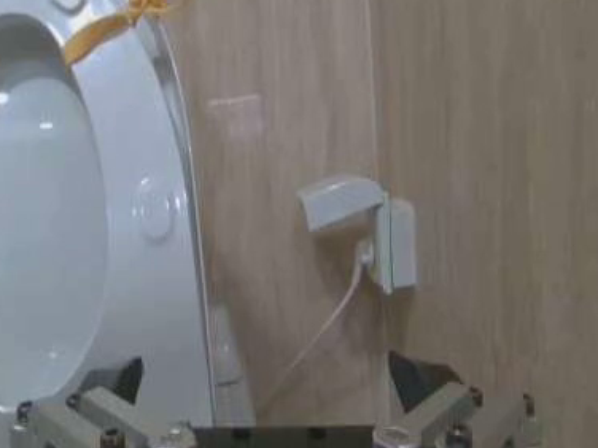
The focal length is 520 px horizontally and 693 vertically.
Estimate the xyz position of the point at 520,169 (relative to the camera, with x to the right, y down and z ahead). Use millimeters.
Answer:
(204, -38, 498)

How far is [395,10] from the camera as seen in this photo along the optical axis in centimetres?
77.7

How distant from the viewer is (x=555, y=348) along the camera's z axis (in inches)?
18.18

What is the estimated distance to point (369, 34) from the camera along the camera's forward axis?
82.6 cm

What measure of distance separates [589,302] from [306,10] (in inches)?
21.30

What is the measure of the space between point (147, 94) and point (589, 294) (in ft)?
1.326

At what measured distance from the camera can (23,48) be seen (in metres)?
0.530

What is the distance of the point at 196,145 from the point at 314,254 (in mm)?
225

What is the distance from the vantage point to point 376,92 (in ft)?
2.707

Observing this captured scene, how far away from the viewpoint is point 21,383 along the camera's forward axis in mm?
507

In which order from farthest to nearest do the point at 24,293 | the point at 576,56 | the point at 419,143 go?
1. the point at 419,143
2. the point at 24,293
3. the point at 576,56

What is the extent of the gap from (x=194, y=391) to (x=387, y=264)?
15.14 inches

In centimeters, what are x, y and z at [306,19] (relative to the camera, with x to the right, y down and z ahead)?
(1.0, -24.2, 81.6)

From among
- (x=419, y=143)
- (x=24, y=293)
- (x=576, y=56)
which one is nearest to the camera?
(x=576, y=56)

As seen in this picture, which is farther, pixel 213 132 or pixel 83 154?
pixel 213 132

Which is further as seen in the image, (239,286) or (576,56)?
(239,286)

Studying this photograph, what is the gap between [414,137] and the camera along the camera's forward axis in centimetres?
73.4

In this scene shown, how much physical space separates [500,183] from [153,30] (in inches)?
14.58

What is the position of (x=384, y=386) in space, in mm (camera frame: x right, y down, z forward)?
(131, 192, 827)

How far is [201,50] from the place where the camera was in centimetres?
79.6

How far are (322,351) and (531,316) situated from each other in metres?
0.368

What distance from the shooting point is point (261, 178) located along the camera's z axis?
0.806 meters

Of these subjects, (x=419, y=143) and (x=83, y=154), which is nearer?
(x=83, y=154)
